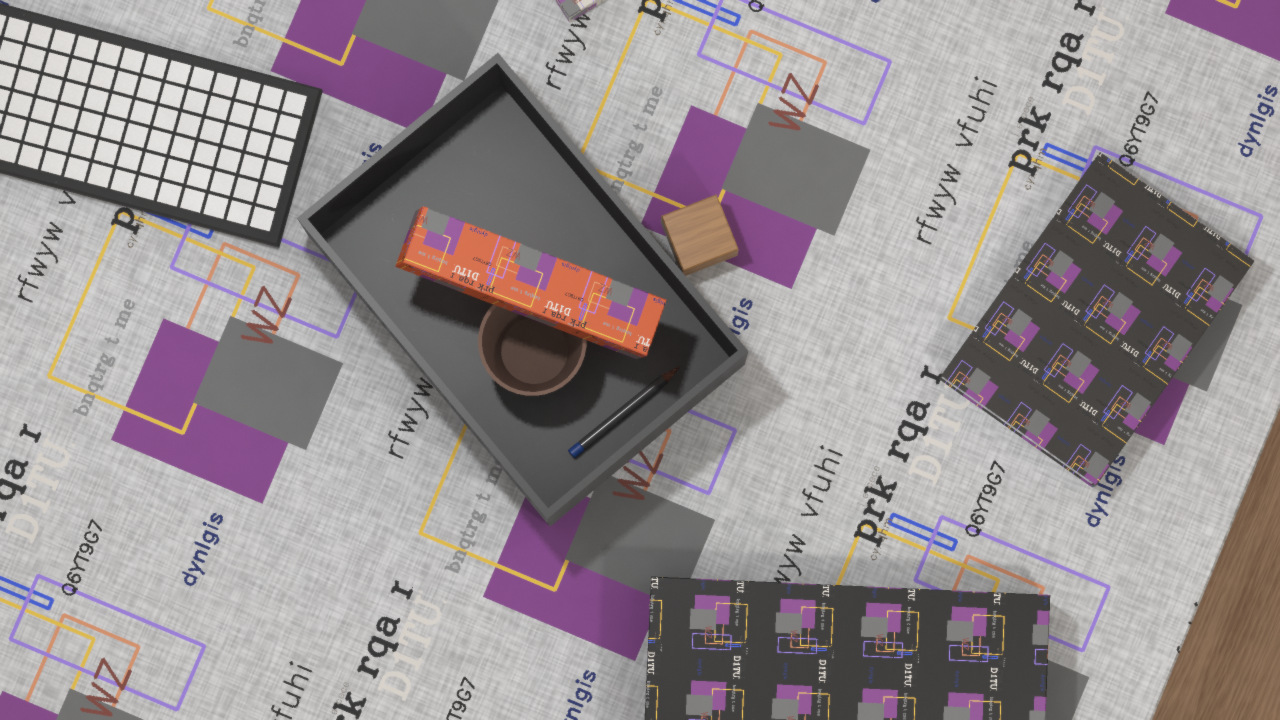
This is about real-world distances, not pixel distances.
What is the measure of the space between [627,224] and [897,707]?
1.404 feet

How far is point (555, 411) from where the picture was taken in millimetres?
3548

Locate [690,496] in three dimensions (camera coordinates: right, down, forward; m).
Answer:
(0.040, 0.108, 3.545)

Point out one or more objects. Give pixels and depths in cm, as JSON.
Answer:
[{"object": "cup", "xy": [527, 353], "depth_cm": 354.8}, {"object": "pen", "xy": [621, 413], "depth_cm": 353.9}]

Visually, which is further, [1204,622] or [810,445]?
[1204,622]

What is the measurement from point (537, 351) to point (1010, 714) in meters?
0.468

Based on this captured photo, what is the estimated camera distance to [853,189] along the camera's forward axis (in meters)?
3.566

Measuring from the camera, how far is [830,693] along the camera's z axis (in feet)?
11.405

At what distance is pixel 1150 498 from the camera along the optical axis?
11.633 feet

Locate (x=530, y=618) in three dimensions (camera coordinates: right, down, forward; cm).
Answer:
(-8.6, 20.3, 353.7)

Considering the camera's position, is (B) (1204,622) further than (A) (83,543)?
Yes

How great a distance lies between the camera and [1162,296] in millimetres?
3527

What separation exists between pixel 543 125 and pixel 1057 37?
42.1cm

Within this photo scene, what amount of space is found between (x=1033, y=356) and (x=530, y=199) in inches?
16.37

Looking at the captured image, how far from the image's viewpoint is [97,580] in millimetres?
3539

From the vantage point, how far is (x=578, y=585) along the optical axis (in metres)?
3.539

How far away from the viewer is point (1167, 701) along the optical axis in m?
4.458
